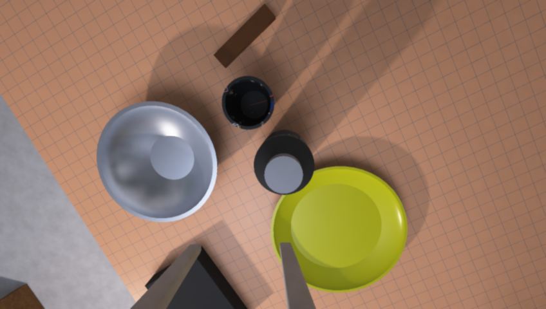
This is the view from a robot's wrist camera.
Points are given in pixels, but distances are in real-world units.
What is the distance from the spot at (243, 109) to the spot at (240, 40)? roughly 7.5 cm
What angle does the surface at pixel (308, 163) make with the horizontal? roughly 56°
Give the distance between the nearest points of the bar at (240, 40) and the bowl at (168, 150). roughly 6.7 cm
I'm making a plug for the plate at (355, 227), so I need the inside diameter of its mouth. roughly 15.5 cm
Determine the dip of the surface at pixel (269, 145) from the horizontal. roughly 56°
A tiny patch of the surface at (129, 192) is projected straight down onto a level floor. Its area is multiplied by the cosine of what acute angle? roughly 54°
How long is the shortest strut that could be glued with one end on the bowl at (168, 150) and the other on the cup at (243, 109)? roughly 2.9 cm
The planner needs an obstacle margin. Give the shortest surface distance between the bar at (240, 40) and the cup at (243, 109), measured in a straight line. roughly 3.3 cm
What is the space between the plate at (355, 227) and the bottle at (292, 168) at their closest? roughly 0.5 cm
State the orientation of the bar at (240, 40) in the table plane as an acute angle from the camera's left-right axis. roughly 42°
